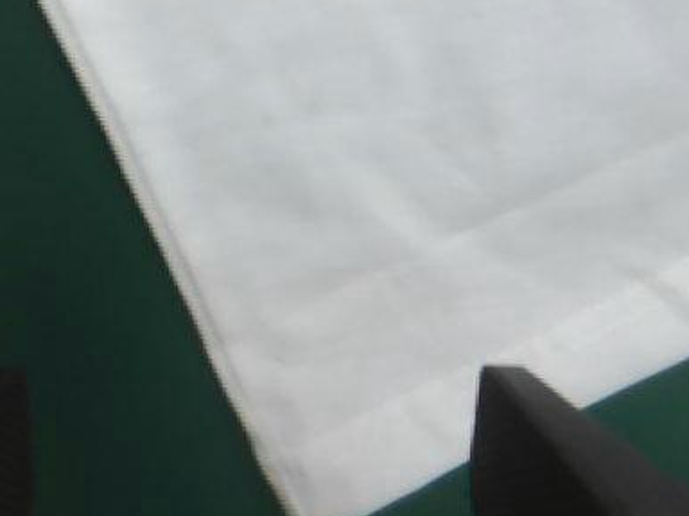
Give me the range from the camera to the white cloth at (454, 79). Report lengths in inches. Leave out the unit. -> 7.8
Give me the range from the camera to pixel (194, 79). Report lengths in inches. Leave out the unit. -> 7.4
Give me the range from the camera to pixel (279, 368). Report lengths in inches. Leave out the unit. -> 8.2
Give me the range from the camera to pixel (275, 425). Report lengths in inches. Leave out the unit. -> 8.3
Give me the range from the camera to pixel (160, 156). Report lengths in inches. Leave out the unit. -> 7.5
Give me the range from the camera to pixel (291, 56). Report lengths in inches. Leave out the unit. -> 7.5
